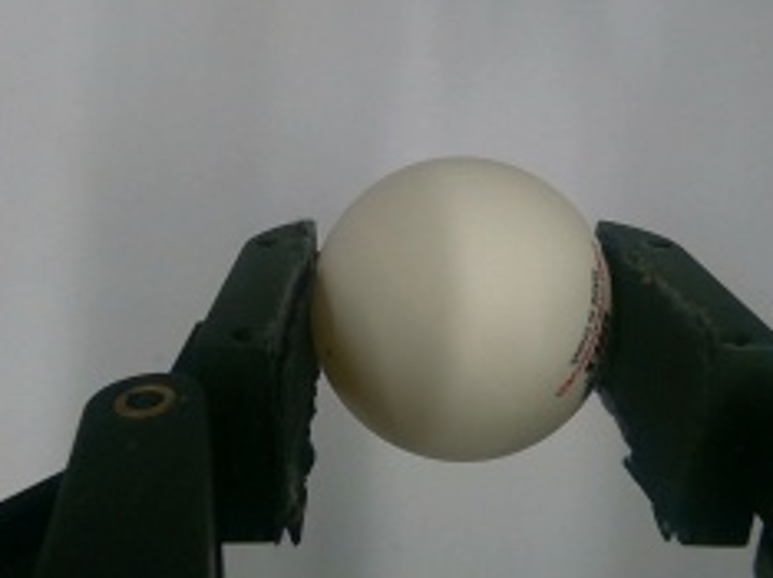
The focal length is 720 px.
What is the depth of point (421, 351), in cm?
7.4
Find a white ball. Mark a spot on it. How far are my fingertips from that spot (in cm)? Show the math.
Where the fingertips would meet: pixel (454, 282), depth ≈ 11.4 cm
White ball: pixel (457, 322), depth ≈ 7.2 cm
Forward = object depth - fingertip depth = 7.2 - 11.4 = -4.2 cm
Right of the fingertips ≈ -0.3 cm
Down from the fingertips ≈ 0.1 cm
Total distance = √(forward² + right² + down²) = √((-4.2)² + (-0.3)² + 0.1²) = 4.2 cm
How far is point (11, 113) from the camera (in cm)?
28.2
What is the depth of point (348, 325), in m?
0.079
